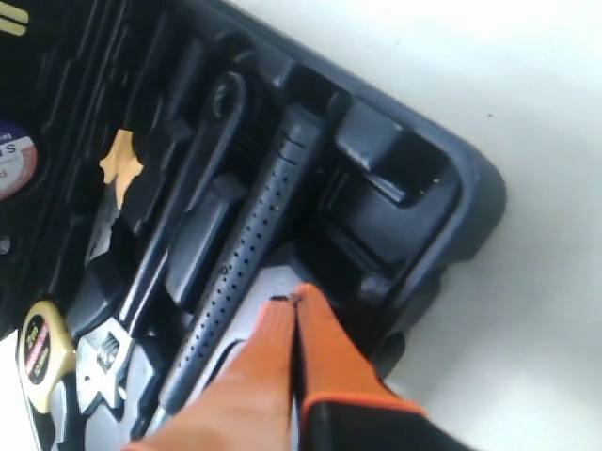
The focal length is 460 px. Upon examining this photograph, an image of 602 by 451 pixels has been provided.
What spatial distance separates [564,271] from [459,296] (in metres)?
0.024

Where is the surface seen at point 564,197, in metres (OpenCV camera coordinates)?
(0.058, -0.002, 0.102)

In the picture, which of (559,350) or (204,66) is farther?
(204,66)

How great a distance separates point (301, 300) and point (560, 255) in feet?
0.190

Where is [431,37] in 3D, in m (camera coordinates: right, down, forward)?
(0.035, -0.045, 0.125)

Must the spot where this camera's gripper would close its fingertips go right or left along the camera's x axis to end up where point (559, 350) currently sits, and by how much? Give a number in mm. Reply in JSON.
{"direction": "right", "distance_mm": 56}

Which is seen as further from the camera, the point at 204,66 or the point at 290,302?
the point at 204,66

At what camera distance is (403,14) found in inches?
5.18

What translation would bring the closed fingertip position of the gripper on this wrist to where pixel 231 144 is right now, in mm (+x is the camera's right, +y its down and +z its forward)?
(-20, -50, 17)

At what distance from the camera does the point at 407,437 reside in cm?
6.1

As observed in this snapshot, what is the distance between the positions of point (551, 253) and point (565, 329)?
16 millimetres

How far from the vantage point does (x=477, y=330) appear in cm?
11.2

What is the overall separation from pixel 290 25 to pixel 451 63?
64mm

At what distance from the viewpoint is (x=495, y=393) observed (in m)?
0.109

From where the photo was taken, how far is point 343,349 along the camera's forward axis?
8.8 cm

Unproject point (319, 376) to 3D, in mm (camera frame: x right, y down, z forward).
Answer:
(3, 29, 79)

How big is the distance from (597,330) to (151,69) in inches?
6.14

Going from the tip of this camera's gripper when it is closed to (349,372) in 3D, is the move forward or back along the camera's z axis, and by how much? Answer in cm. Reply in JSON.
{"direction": "back", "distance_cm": 4.0}

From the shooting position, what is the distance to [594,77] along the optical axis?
0.099 meters

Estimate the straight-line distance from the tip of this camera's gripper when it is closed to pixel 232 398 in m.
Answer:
0.049

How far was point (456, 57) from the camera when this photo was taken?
12.0cm

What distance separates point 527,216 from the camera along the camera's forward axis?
0.349ft

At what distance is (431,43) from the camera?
4.92 inches

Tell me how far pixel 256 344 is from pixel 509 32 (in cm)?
9.2
